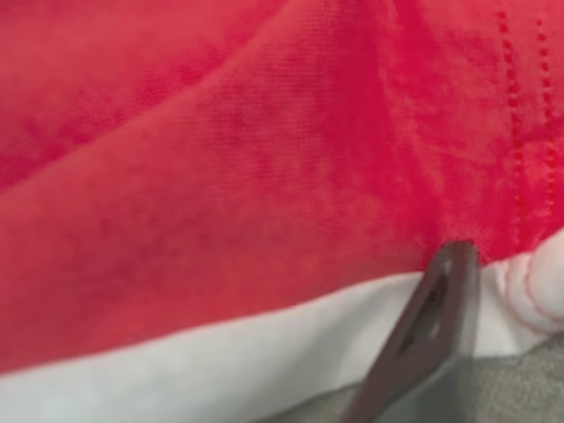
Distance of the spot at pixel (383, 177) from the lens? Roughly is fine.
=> 10 cm from the camera.
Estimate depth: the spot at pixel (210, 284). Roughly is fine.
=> About 10 cm.
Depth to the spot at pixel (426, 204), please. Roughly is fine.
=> The camera is 10 cm from the spot at pixel (426, 204).
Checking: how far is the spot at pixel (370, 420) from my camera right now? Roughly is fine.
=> The depth is 7 cm.
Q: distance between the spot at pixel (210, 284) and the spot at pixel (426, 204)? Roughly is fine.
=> They're about 3 cm apart.
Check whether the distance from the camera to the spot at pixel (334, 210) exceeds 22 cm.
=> No
